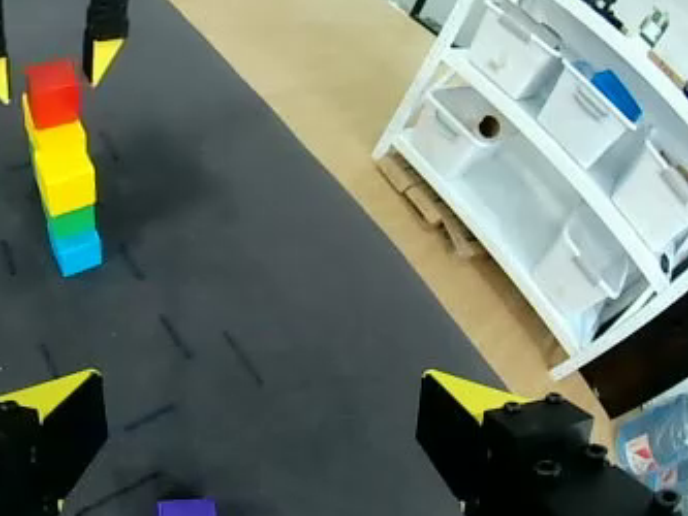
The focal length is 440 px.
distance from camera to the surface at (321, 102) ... 181.8 cm
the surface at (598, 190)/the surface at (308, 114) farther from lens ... The surface at (308, 114)
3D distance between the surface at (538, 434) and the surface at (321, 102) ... 189.0 cm
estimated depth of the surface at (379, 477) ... 27.4 cm
